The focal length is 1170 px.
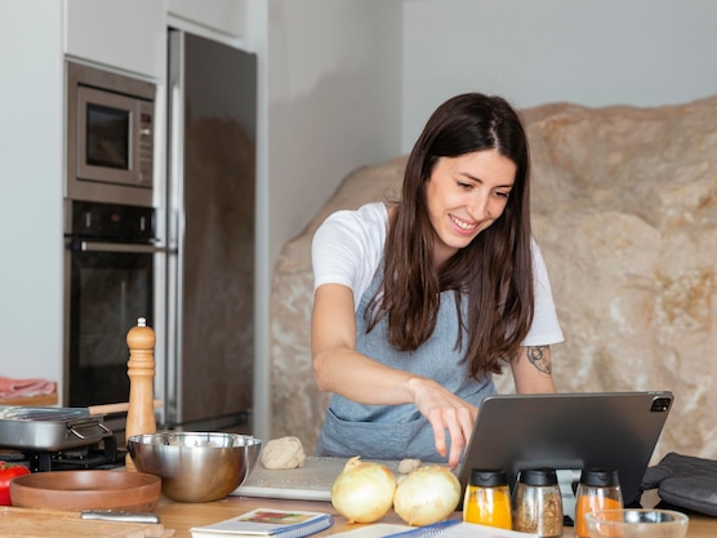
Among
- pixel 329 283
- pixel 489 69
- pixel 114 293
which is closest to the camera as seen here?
pixel 329 283

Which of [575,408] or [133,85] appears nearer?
[575,408]

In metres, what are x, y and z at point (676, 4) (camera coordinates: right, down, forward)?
(1.27, -1.06, 4.71)

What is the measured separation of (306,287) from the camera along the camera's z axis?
4.12 metres

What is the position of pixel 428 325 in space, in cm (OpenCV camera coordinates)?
(13, 11, 224)

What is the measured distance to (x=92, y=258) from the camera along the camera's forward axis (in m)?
3.44

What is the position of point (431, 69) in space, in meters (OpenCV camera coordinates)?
(0.32, -0.87, 5.13)

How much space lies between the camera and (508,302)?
7.32ft

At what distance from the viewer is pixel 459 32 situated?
507 cm

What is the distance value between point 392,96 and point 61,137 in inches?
83.3

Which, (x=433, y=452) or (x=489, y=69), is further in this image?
(x=489, y=69)

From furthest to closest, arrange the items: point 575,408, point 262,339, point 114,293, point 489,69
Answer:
point 489,69
point 262,339
point 114,293
point 575,408

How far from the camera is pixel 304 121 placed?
4.43 meters

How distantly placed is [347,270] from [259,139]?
2171 mm

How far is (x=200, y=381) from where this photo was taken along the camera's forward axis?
3898 mm

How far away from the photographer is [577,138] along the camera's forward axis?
4.31 meters

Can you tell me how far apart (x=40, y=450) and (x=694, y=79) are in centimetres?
363

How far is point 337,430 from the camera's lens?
2265 mm

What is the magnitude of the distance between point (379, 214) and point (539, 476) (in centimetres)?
93

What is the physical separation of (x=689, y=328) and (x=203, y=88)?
1.78m

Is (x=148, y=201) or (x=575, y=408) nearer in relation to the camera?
(x=575, y=408)

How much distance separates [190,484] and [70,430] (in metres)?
0.22

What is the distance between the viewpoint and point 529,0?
4.95 meters
